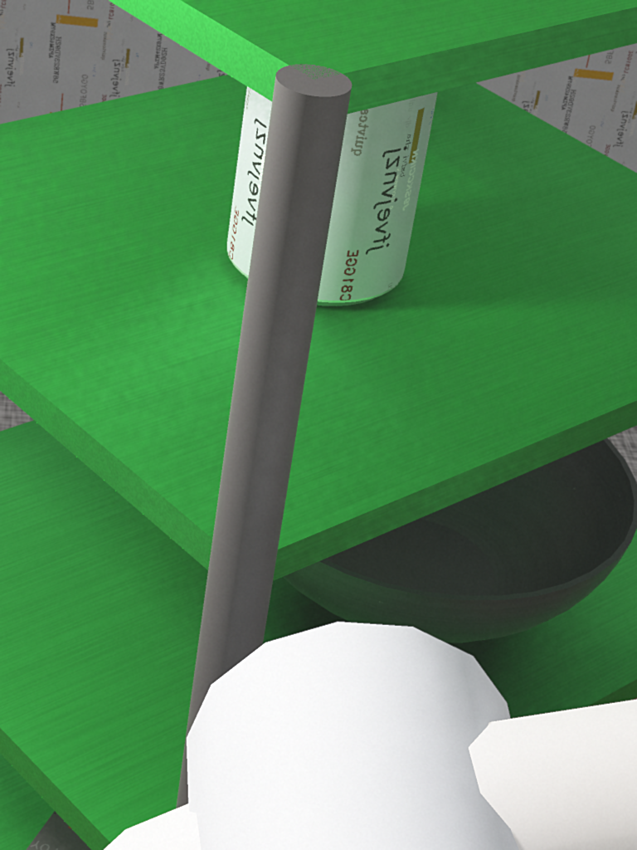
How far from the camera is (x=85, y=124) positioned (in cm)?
89.4

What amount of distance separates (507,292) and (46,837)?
362 mm

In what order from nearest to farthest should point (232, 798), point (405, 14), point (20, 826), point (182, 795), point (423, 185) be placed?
point (232, 798) → point (405, 14) → point (182, 795) → point (423, 185) → point (20, 826)

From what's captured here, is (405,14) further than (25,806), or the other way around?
(25,806)

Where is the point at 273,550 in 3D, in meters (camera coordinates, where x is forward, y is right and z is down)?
(0.629, -0.014, 0.040)

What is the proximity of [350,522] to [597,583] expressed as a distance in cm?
22.3

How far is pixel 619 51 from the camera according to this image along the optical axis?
2.926 metres

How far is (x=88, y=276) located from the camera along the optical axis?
0.780 meters

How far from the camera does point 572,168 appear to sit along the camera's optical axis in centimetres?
92.8

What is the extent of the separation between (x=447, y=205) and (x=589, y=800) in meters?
0.392

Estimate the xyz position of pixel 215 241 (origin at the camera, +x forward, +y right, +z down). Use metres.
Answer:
(0.819, -0.043, -0.077)

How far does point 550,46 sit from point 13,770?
0.562 metres

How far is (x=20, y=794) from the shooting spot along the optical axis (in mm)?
1012

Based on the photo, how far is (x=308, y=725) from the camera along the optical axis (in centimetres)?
55.2

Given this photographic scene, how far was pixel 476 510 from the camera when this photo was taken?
38.06 inches

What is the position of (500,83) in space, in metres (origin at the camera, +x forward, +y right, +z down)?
(2.942, 0.273, -0.512)

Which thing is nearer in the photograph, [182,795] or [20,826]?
[182,795]

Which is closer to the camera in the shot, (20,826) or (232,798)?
(232,798)

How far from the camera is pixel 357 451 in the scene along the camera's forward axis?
0.703 meters

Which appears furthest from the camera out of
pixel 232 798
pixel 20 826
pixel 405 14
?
pixel 20 826

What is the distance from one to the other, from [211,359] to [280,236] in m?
0.184

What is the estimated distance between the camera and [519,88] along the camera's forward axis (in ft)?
9.674

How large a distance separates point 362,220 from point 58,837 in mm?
373
